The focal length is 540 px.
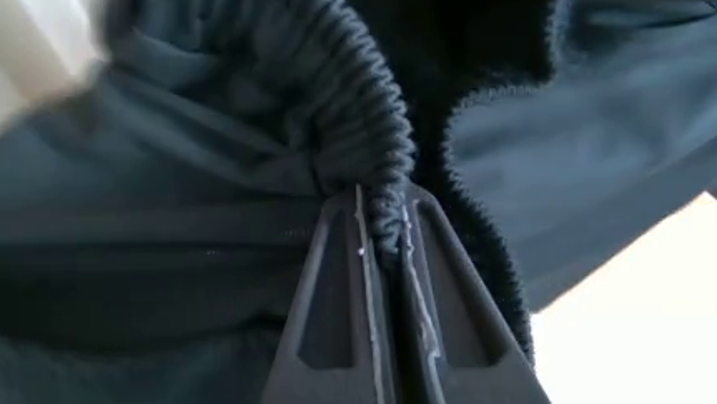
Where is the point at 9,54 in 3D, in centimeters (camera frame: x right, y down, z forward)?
(-51.6, -21.8, 78.8)

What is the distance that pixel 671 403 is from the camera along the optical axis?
123.7 cm

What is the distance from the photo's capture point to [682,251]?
1.43 metres

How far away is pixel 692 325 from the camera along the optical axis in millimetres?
1336

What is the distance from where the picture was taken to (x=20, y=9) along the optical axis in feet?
2.42

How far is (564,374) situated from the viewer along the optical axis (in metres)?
1.25

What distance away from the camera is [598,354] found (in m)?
1.27

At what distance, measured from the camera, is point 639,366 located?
1.27 m

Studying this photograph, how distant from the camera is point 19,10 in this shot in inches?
28.95

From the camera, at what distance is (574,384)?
4.059ft
